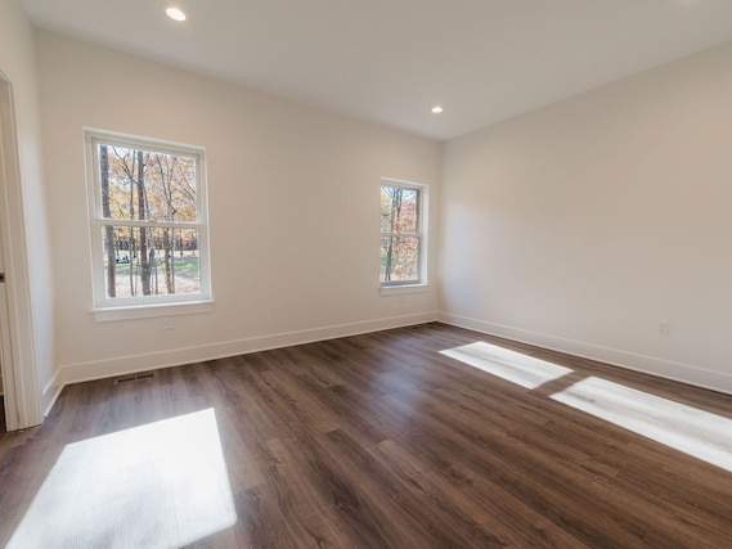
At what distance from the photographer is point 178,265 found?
3292mm

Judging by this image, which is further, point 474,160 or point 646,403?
point 474,160

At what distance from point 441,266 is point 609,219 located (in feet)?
7.59

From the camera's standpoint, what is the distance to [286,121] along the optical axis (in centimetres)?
363

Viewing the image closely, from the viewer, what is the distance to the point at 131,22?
2.45m

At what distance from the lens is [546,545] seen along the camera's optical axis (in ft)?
4.07

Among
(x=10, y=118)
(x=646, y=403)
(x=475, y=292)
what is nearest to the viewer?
(x=10, y=118)

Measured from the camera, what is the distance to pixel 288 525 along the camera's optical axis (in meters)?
1.38

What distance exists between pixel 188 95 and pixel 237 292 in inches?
75.2

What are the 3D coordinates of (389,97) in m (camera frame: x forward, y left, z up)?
(3.50, -0.26, 1.91)

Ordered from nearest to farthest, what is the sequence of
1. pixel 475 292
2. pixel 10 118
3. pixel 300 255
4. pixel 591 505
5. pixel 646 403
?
pixel 591 505 < pixel 10 118 < pixel 646 403 < pixel 300 255 < pixel 475 292

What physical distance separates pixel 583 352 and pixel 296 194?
358 centimetres

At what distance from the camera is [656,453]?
179 cm

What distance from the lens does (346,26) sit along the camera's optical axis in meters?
2.40

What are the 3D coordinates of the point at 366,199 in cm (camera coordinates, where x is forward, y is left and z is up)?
(431, -1, 98)

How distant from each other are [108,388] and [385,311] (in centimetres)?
306

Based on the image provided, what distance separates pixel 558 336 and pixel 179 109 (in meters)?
4.51

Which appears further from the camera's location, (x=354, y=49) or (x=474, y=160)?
(x=474, y=160)

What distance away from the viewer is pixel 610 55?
104 inches

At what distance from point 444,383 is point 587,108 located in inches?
123

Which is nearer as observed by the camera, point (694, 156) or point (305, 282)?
point (694, 156)

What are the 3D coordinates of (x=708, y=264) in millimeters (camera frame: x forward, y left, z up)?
(2580, -2847, 86)

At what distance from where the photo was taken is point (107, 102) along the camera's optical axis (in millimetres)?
2797
